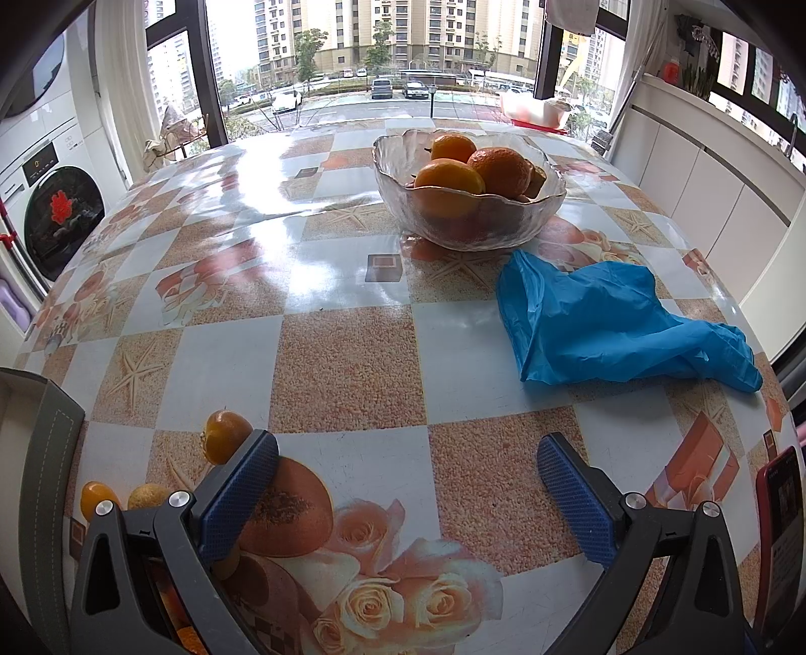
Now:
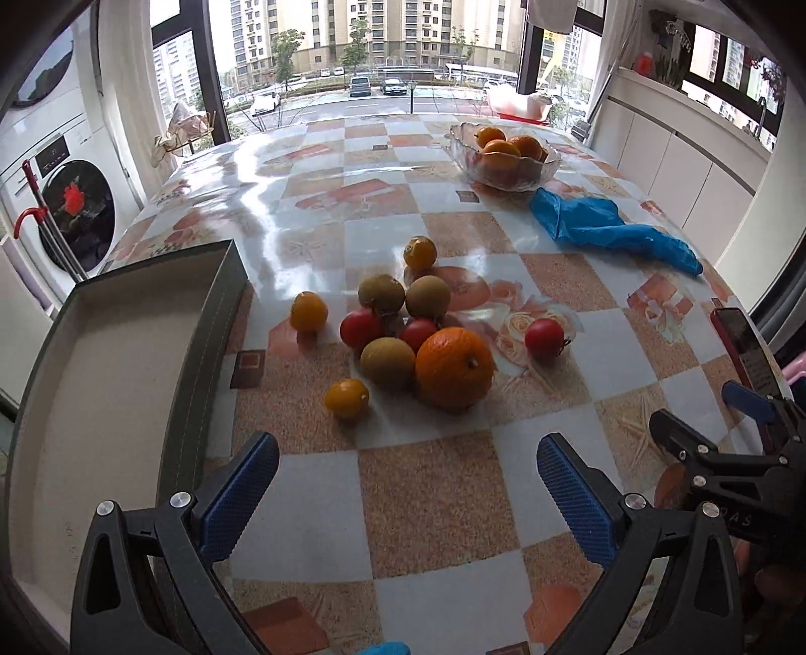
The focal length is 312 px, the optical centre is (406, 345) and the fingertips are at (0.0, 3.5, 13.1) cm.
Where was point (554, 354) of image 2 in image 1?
out of view
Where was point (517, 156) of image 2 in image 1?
[472, 192]
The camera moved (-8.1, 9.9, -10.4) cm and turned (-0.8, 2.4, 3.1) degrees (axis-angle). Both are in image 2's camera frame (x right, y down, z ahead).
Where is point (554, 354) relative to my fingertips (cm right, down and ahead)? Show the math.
In image 1: out of view, so can't triangulate
Estimated depth ≈ 16.0 cm
Right of the camera ≈ 8.3 cm
Down from the camera ≈ 0.5 cm
From the fingertips = (right, down, depth) − fingertips = (8.3, 0.5, 16.0) − (0.0, 3.5, 13.1) = (8.3, -3.0, 2.9) cm
If I closed now, would that point be between the fingertips? no
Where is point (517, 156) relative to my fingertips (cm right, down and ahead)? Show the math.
In image 1: (472, 192)
Lens distortion: too large to triangulate
Estimated depth ≈ 24.7 cm
Right of the camera ≈ 10.7 cm
Down from the camera ≈ -18.2 cm
From the fingertips = (right, down, depth) − fingertips = (10.7, -18.2, 24.7) − (0.0, 3.5, 13.1) = (10.7, -21.7, 11.6) cm
If I closed now, would that point be between the fingertips? no
